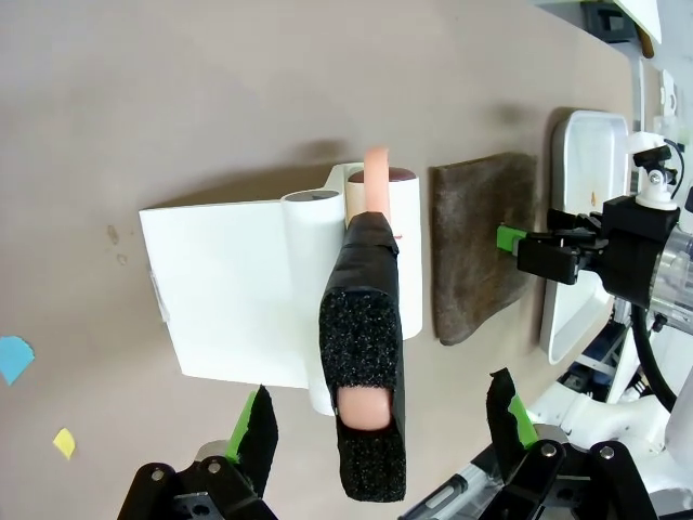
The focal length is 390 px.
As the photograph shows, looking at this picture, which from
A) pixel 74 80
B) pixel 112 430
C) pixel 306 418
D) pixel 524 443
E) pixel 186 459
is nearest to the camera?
pixel 524 443

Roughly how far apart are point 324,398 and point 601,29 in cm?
350.6

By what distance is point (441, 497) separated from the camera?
756mm

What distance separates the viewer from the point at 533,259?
1.040 feet

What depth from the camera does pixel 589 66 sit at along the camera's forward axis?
45.1 cm

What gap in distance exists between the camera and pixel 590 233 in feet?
1.017

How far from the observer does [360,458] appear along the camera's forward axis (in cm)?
11.3

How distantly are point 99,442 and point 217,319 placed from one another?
123 mm

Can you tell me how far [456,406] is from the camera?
42.6 centimetres

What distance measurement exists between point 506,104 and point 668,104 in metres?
2.009

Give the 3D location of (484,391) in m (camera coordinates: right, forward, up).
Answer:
(0.174, 0.460, -0.159)

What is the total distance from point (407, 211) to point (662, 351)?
12.254 feet

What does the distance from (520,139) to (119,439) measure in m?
0.440

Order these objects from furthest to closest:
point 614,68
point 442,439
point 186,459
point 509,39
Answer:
point 614,68 → point 442,439 → point 509,39 → point 186,459

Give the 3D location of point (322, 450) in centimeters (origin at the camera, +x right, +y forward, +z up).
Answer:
(-2.2, 31.4, -15.9)

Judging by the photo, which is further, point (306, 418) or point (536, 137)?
point (536, 137)

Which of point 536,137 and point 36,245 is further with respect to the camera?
point 536,137

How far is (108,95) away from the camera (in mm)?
160

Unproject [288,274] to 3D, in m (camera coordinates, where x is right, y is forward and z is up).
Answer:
(-0.027, 0.177, -0.004)

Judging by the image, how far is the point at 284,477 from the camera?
296mm

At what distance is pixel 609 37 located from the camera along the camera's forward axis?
2.236 m

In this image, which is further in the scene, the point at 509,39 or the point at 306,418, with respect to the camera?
the point at 509,39

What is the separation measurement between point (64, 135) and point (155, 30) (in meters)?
0.072
